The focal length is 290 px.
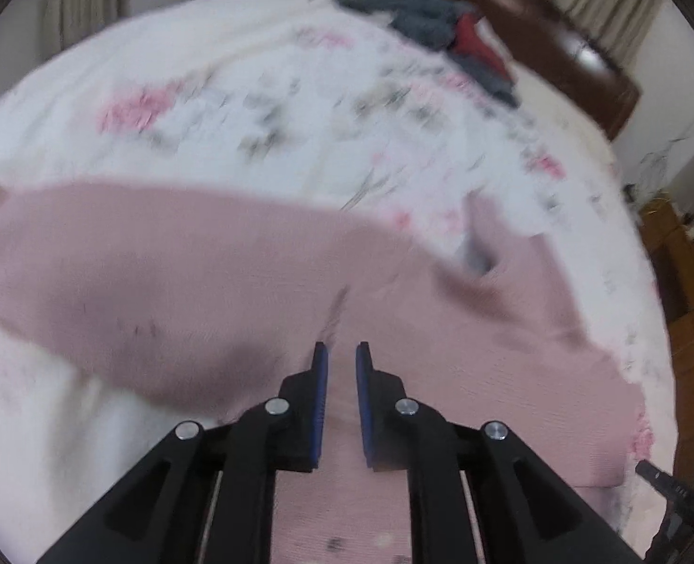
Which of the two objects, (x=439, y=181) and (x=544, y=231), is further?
(x=544, y=231)

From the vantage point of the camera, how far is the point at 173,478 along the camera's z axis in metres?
0.05

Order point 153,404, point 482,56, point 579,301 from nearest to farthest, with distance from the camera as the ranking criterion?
point 153,404
point 579,301
point 482,56

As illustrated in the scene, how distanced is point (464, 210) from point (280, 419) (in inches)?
11.60

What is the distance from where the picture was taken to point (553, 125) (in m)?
0.67

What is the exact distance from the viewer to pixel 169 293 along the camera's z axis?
15.4 cm

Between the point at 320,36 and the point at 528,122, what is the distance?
54.6 centimetres

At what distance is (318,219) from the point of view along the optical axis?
0.702 feet

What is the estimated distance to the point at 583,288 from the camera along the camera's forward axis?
0.31 m

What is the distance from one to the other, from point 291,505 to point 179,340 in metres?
0.12

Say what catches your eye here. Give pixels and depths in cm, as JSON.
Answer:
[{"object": "dusty-pink garment", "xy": [207, 274], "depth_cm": 16.9}]

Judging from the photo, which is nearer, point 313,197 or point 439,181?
point 313,197

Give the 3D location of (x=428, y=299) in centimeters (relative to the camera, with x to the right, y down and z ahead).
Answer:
(6.4, 1.4, 22.1)

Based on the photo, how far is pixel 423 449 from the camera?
2.47 inches

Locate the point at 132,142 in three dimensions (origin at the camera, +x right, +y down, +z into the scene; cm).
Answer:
(-20.0, -13.1, 19.2)

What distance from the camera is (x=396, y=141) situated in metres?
0.31

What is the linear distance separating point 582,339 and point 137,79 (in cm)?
64.5

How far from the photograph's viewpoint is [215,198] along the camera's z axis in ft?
0.64
